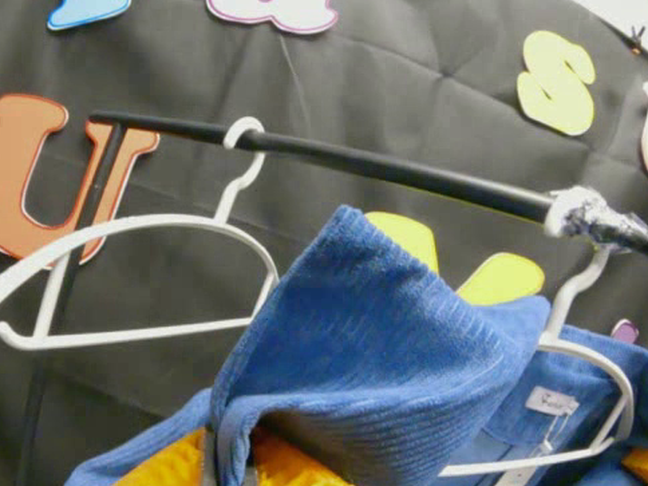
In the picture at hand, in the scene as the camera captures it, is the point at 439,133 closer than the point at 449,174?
No

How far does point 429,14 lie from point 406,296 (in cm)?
69.6

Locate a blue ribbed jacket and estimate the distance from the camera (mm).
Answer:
(376,368), 127 mm

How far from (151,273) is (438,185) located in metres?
0.44

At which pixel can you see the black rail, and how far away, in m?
(423,180), 0.229 m

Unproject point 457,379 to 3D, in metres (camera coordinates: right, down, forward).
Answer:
(0.042, 0.045, 0.119)

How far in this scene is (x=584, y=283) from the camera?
0.618 ft

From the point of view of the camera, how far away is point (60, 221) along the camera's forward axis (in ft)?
1.72

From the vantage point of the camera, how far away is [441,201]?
611mm

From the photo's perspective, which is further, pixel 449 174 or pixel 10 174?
pixel 10 174

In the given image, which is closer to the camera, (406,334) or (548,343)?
(406,334)

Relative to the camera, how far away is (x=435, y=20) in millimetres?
622

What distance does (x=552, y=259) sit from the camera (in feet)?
2.07

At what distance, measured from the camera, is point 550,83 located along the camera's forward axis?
0.63m

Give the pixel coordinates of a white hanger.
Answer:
(624, 399)

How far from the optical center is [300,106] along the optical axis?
588mm

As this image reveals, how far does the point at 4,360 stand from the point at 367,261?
0.66 meters

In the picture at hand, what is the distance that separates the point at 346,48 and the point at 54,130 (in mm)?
463

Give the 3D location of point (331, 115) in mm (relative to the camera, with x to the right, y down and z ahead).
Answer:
(16, -207, 595)

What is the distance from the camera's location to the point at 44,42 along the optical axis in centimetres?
50.5
